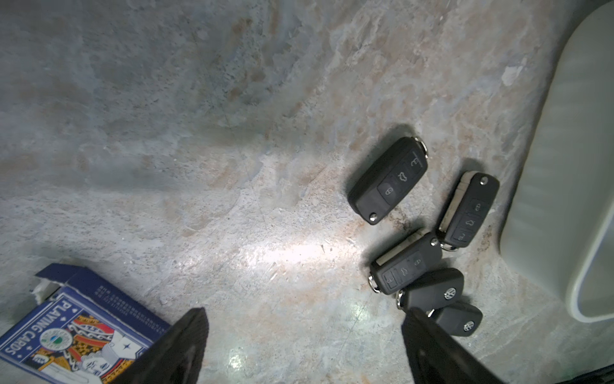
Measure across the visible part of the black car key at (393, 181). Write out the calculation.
Actual span ~ 3.3 cm
Edge pixels: (374, 163), (407, 193)
Apparent span = sqrt((407 - 374)**2 + (193 - 163)**2) = 45 px
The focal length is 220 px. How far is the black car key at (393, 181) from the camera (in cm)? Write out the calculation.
Distance = focal length * actual span / apparent span = 220 * 3.3 / 45 = 16.1 cm
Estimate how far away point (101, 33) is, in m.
0.110
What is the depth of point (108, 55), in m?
0.113
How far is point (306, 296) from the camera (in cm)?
18.5
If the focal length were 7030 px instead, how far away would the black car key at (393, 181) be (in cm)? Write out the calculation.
Distance = focal length * actual span / apparent span = 7030 * 3.3 / 45 = 515.5 cm
